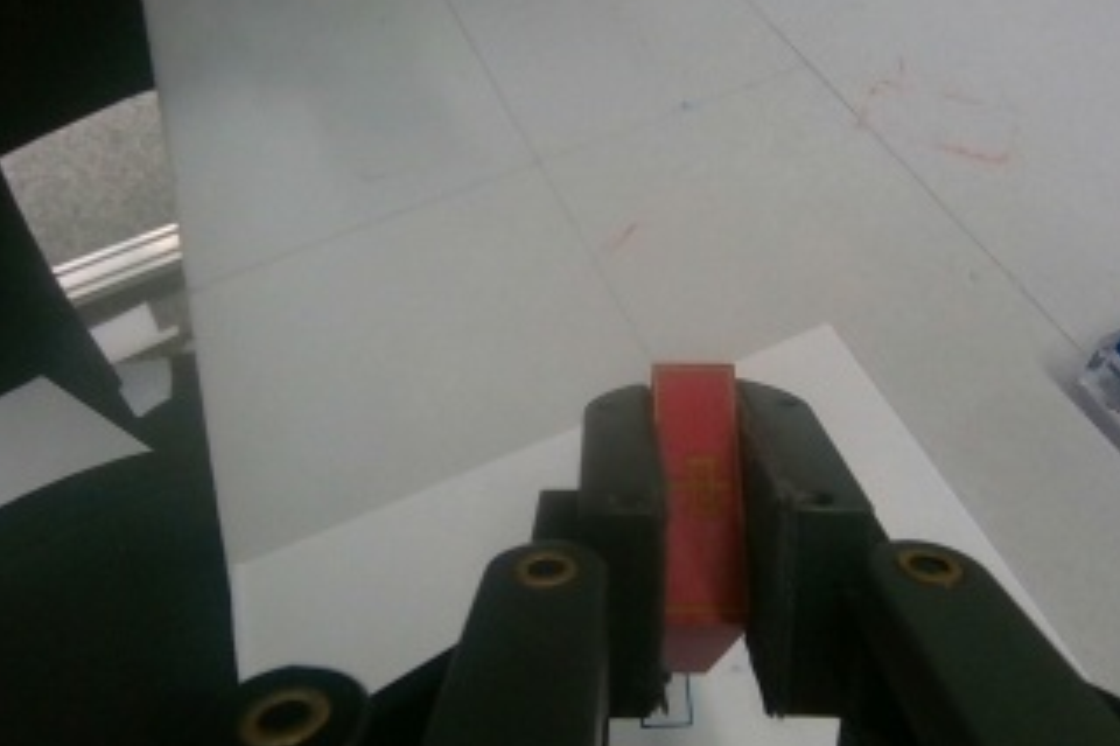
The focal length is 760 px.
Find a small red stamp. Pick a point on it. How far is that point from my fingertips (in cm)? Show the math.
Where the fingertips would meet: at (681, 464), depth ~ 11.2 cm
Small red stamp: at (698, 502), depth ~ 9.5 cm
Ahead = object depth - fingertip depth = 9.5 - 11.2 = -1.7 cm
Right of the fingertips ~ 0.1 cm
Down from the fingertips ~ 0.4 cm
Distance = sqrt(ahead**2 + right**2 + down**2) = sqrt((-1.7)**2 + 0.1**2 + 0.4**2) = 1.7 cm
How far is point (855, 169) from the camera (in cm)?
21.4
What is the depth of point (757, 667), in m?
0.09
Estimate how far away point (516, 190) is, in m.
0.22
